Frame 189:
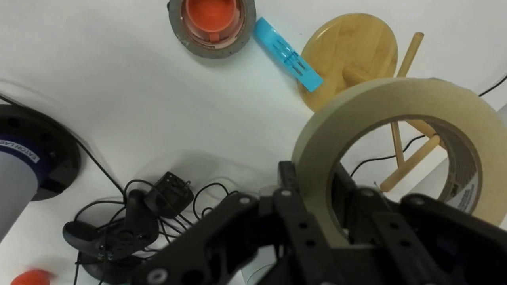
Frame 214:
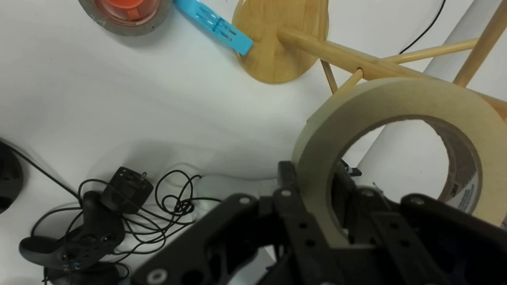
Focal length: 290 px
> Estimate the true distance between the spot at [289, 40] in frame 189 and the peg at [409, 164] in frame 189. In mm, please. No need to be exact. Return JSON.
{"value_mm": 252}
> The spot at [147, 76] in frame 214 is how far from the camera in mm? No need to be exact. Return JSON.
{"value_mm": 429}
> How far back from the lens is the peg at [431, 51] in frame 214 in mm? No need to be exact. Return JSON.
{"value_mm": 275}
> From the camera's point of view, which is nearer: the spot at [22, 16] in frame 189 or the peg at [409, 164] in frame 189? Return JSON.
{"value": "peg at [409, 164] in frame 189"}
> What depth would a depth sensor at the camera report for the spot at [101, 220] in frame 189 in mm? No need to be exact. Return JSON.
{"value_mm": 523}
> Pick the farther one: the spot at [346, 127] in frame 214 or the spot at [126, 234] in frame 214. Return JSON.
{"value": "spot at [126, 234] in frame 214"}
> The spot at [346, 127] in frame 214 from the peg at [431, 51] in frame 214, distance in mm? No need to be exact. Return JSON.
{"value_mm": 201}
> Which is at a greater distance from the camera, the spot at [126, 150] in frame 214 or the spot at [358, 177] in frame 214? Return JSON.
{"value": "spot at [358, 177] in frame 214"}
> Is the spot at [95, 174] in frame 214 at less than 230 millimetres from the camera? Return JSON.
{"value": false}
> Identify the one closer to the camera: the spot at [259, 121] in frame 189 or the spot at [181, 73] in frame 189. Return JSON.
{"value": "spot at [181, 73] in frame 189"}
